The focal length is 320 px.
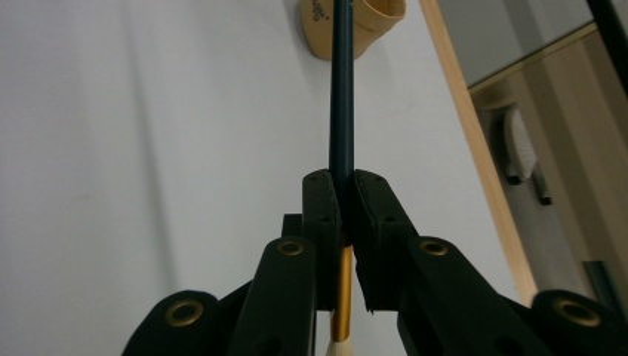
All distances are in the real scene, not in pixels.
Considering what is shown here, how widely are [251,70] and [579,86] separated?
1.37m

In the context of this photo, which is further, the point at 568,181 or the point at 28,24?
the point at 568,181

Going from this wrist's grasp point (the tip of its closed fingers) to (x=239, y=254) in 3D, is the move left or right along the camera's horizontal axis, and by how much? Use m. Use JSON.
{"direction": "left", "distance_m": 0.060}

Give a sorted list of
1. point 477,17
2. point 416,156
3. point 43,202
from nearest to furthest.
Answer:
point 43,202, point 416,156, point 477,17

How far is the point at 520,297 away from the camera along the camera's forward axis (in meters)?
0.44

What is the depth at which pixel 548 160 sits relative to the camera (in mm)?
1263

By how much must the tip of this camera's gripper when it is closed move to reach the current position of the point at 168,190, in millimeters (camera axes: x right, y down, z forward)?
(-103, -1, 97)

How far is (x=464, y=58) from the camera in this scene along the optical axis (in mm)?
1438

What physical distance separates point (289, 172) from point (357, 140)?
0.09 metres

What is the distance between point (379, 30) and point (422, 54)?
0.18 m

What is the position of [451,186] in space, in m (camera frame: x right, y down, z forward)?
(0.168, 0.009, 0.390)

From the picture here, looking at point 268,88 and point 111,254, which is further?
point 268,88

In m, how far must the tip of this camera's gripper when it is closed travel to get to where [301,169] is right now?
0.16

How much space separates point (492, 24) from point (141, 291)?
1.59 metres

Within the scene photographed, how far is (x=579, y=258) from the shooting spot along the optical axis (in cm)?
122.2

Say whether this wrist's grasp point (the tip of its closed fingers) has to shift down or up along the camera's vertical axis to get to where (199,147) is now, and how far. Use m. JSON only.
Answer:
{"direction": "up", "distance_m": 0.030}

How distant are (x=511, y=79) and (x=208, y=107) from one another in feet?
4.79

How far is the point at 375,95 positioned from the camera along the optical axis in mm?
355

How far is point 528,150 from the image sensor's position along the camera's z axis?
173.0 cm

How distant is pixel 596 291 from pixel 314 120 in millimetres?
1465

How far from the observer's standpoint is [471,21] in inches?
54.66

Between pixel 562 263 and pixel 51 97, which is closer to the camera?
pixel 51 97

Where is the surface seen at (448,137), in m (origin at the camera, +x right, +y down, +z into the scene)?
(0.176, -0.054, 0.415)

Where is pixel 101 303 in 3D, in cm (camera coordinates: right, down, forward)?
(-11.6, 6.8, 17.5)

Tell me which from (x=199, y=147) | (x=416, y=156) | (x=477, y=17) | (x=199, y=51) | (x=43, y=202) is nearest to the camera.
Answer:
(x=43, y=202)

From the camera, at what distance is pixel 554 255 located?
181.7cm

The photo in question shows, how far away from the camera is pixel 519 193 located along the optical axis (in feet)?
5.82
